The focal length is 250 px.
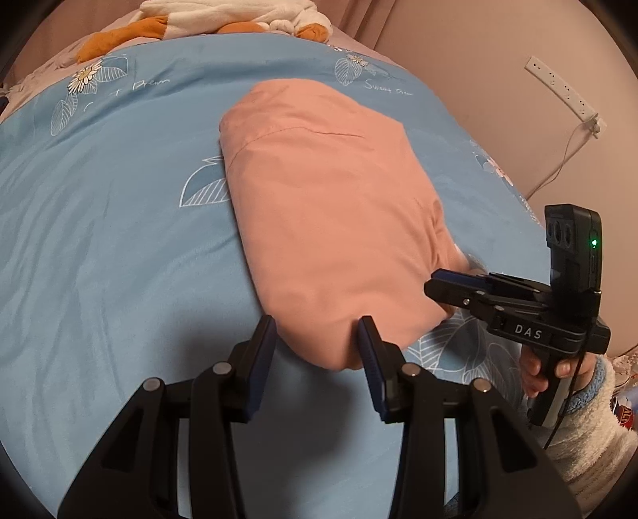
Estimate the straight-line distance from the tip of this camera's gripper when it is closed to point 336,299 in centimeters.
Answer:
1.8

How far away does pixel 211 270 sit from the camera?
176mm

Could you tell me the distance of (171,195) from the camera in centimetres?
19.6

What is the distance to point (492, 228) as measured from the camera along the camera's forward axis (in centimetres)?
33.0

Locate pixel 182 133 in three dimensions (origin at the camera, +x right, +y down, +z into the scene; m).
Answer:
(-0.169, -0.159, 0.237)

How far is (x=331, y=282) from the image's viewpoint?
0.459 ft

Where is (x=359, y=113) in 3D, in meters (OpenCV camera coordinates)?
(0.039, -0.146, 0.206)

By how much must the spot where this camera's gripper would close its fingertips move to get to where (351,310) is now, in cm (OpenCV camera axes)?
(1.8, -0.9, 0.5)

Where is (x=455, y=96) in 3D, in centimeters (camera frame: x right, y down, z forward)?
(69.7, -85.5, 89.7)

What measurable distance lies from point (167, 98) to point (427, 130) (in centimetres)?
51.7

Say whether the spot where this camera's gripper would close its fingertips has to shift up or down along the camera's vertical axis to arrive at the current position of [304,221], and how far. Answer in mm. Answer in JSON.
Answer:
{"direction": "up", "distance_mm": 60}

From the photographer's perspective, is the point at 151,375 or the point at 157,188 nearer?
the point at 151,375

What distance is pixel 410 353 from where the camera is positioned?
0.187 m

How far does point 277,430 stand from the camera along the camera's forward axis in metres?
0.133

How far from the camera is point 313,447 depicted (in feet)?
0.435

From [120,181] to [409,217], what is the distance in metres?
0.280

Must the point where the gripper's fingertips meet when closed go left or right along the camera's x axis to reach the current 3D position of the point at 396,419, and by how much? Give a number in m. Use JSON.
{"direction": "right", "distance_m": 0.026}

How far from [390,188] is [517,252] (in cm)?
32.5

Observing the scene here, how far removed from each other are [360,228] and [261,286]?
7.3cm

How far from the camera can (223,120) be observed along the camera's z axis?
19.9cm

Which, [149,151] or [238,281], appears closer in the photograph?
[238,281]

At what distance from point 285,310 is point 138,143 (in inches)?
10.78

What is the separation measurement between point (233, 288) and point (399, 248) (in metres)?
0.124

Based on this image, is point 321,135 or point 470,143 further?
point 470,143

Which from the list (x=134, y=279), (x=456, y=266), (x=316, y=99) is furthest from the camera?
(x=456, y=266)

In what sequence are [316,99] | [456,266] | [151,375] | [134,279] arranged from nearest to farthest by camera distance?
[151,375]
[134,279]
[316,99]
[456,266]

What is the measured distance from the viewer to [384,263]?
15.4 cm
